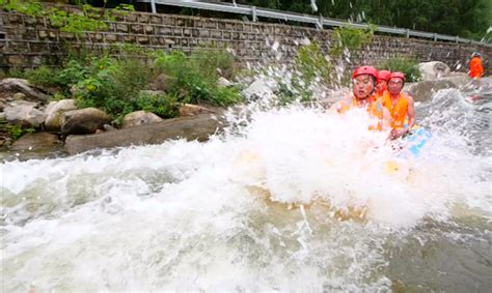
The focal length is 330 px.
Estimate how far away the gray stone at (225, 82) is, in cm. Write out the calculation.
Endpoints: (216, 83), (231, 83)
Physical size ≈ 38.3 cm
Size in pixels = 231 − 216 = 15 px
Distance = focal length × physical size / size in pixels = 330 × 38.3 / 15 = 842.6 cm
